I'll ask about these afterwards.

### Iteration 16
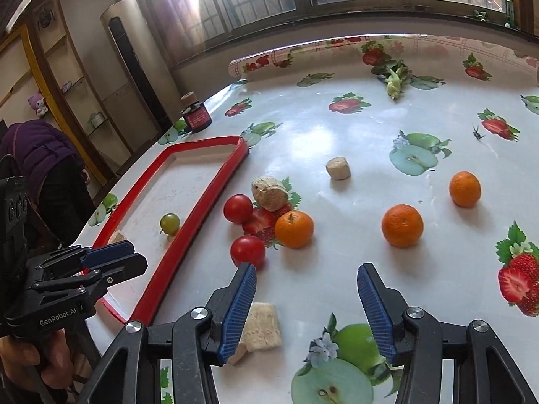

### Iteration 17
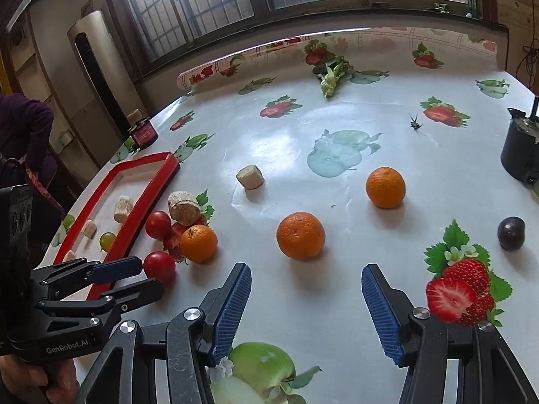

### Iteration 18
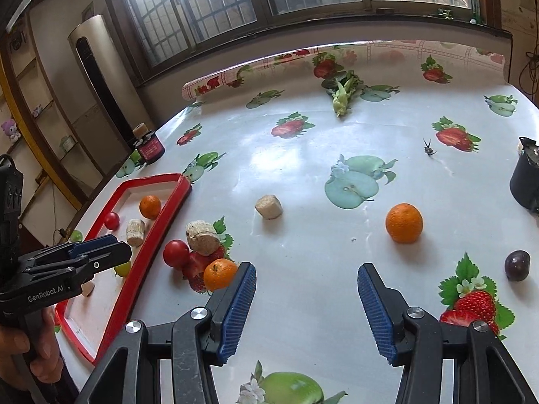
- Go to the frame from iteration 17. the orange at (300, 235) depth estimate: 16.6cm.
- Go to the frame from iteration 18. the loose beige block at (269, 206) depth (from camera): 24.6cm.
